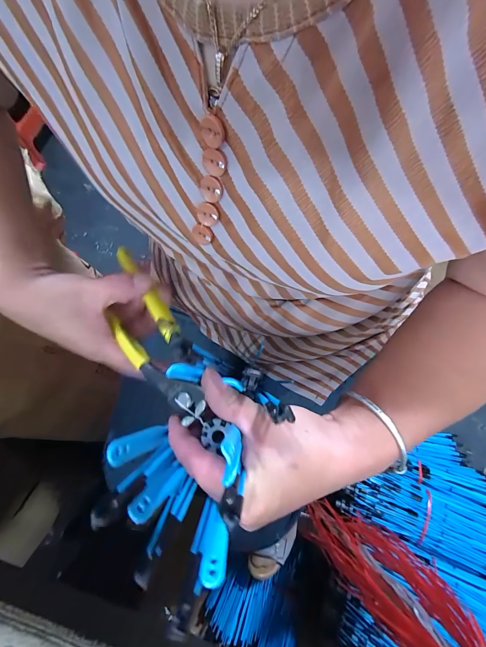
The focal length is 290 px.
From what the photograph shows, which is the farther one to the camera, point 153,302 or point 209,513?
point 153,302

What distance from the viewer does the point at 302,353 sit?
1.062 feet

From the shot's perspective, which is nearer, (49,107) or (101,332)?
(49,107)

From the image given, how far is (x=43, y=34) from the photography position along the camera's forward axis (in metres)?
0.135

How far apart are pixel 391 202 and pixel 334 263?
0.035 meters

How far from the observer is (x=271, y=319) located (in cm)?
24.9

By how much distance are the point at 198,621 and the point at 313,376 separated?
91.1cm

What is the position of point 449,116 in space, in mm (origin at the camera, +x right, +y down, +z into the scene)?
(72, -72, 101)

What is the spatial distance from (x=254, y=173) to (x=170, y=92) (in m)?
0.049

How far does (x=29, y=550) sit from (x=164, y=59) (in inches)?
34.91

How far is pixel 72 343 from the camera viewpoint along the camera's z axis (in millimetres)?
219

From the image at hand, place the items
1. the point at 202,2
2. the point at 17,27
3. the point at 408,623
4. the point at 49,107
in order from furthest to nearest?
the point at 408,623
the point at 49,107
the point at 17,27
the point at 202,2

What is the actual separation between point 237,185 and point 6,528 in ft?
2.702

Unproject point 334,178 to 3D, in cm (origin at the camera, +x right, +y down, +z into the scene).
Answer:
(3.8, -6.1, 12.2)

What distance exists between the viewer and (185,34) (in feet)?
0.360

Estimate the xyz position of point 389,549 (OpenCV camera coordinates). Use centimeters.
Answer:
(23.5, 36.3, 46.6)

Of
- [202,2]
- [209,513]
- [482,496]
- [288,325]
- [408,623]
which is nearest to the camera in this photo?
[202,2]

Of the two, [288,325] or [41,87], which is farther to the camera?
[288,325]

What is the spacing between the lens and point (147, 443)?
17.8 cm

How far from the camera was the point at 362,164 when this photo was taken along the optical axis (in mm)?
113

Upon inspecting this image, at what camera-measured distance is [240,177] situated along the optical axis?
0.445 ft

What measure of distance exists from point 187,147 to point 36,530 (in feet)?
2.697

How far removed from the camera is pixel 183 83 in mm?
123
